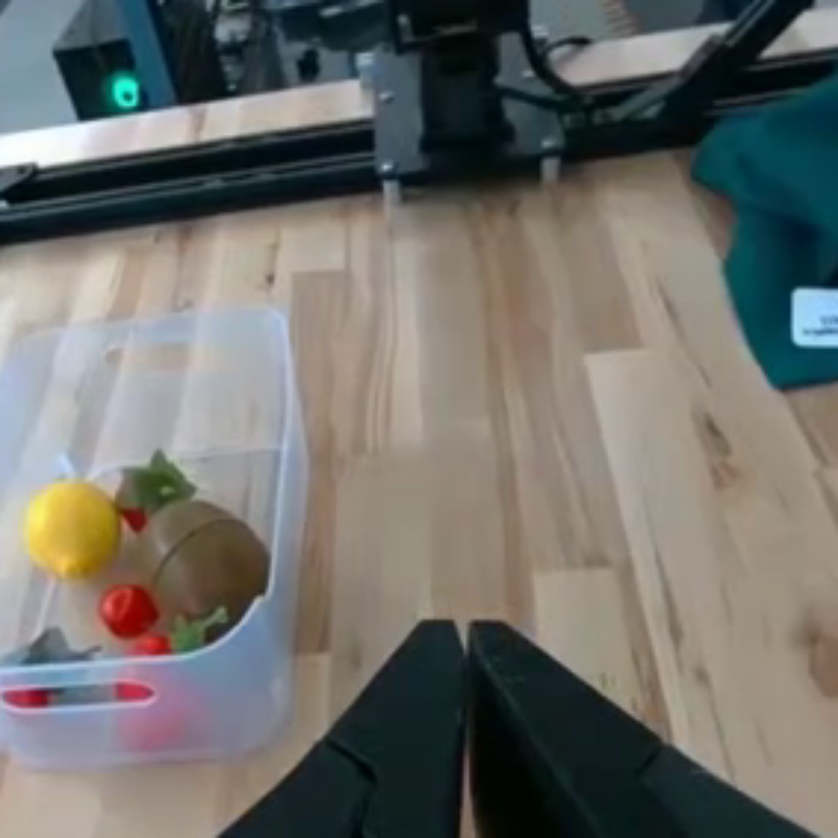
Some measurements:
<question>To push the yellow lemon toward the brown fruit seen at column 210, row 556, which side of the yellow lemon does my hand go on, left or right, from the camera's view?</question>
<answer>Left.</answer>
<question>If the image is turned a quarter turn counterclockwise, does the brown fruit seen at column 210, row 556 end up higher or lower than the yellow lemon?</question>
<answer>Higher.</answer>
